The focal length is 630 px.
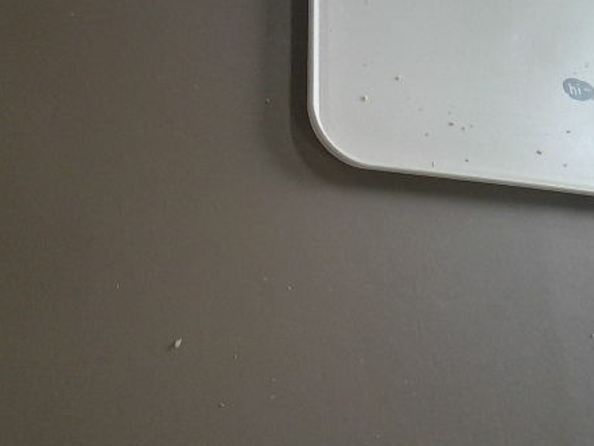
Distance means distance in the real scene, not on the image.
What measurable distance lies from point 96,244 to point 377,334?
149 millimetres

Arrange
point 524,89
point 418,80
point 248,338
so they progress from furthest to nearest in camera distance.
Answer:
point 524,89 → point 418,80 → point 248,338

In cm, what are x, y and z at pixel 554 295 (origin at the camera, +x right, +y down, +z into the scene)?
(15.6, 4.4, 37.8)

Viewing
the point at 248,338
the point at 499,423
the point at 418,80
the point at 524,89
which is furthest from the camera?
the point at 524,89

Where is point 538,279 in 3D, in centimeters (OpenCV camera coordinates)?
(14.6, 3.4, 37.7)

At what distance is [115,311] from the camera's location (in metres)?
0.289

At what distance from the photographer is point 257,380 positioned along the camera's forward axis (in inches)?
12.03

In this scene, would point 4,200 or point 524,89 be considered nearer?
point 4,200

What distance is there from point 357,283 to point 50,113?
174 mm

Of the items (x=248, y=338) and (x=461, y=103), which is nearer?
(x=248, y=338)

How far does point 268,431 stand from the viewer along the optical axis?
303 millimetres

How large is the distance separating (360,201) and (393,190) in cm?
2.3

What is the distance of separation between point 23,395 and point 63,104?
0.432 feet

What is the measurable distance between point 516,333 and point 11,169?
0.282 meters

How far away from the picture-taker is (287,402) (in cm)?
30.9

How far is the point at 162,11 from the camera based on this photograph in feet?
1.072

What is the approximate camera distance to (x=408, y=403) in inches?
13.02

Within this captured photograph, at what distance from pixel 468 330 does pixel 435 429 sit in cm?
5.6

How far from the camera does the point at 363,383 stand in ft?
1.063

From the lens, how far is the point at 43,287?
0.281 meters

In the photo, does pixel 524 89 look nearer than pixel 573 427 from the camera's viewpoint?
No

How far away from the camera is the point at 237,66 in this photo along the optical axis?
335mm

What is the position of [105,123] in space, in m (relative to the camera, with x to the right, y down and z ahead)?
(-0.093, -0.048, 0.305)
